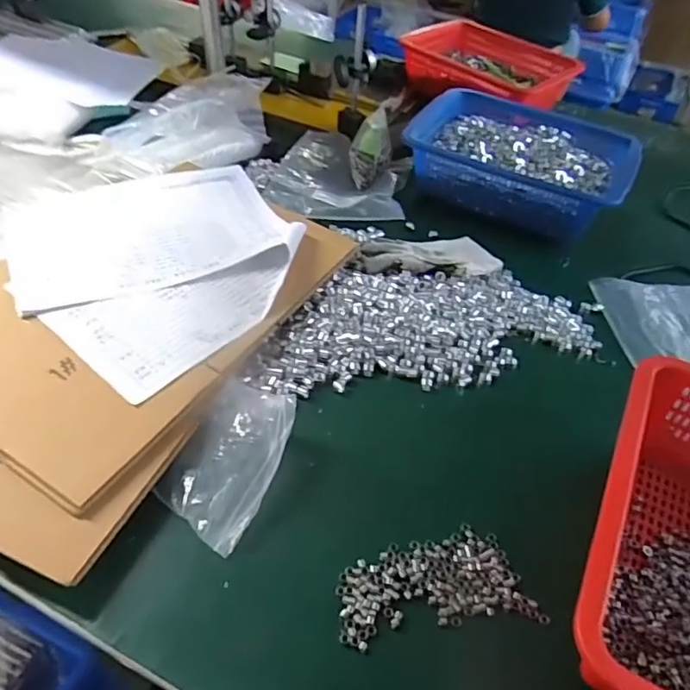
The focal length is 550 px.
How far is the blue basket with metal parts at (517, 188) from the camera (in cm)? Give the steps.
Endpoints: (405, 129), (624, 198)
True span ≈ 35.4 cm
Span in the image = √((624 − 405)² + (198 − 129)²) = 230 px
Depth = focal length × true span ÷ span in the image = 550 × 35.4 ÷ 230 = 84.7 cm
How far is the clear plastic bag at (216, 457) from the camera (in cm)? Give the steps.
Endpoints: (292, 396), (196, 535)
True span ≈ 14.6 cm
Span in the image = √((292 − 196)² + (535 − 396)²) = 169 px
Depth = focal length × true span ÷ span in the image = 550 × 14.6 ÷ 169 = 47.5 cm
